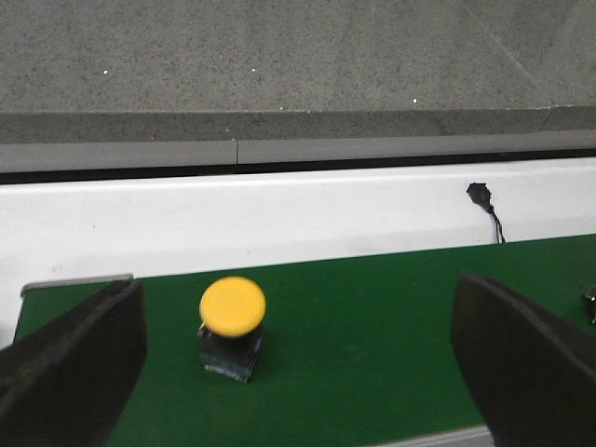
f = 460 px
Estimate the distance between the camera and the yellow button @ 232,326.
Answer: The yellow button @ 232,326 has a depth from the camera of 262 mm.
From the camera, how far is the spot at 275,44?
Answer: The range from the camera to the spot at 275,44 is 584 mm.
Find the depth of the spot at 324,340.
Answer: From the look of it, the spot at 324,340 is 347 mm from the camera.
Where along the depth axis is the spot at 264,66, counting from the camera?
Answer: The distance between the lens and the spot at 264,66 is 545 mm.
